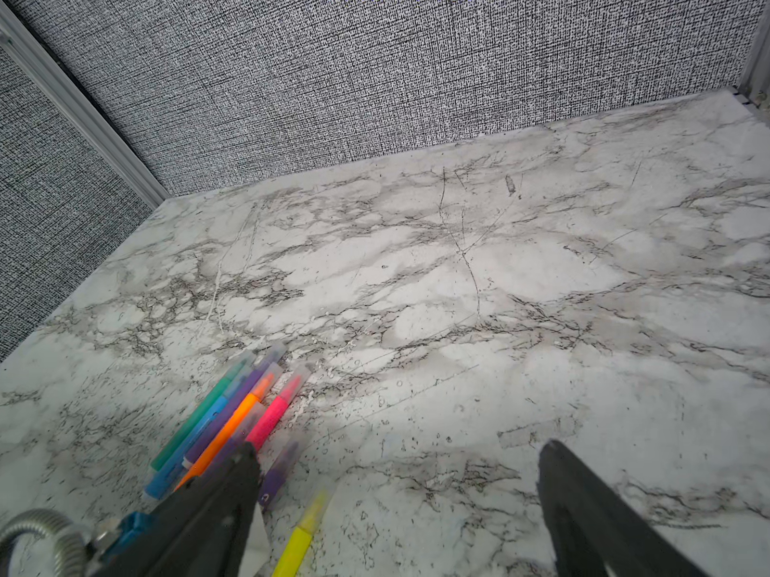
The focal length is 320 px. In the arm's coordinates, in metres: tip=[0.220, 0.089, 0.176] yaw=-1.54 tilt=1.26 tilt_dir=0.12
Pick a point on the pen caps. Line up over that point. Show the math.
Pen caps: pixel (277, 352)
Spot straight below the gripper: (474, 554)
Gap right in the picture: about -0.193 m
Gap up in the picture: about 0.171 m
Picture right, in the arm's axes = (cos(yaw), sin(yaw)) = (cos(-1.54), sin(-1.54)) = (0.031, -1.000)
Picture up, in the arm's axes = (-sin(yaw), cos(yaw)) = (1.000, 0.031)
Move = gap right * picture right + gap up * picture up = -0.193 * (0.031, -1.000) + 0.171 * (1.000, 0.031) = (0.165, 0.198) m
New position = tip + move = (0.220, 0.089) + (0.165, 0.198) = (0.385, 0.287) m
Length of the move = sqrt(0.165^2 + 0.198^2) = 0.258 m
Lined up already (within 0.02 m)? 0.258 >= 0.02, so no
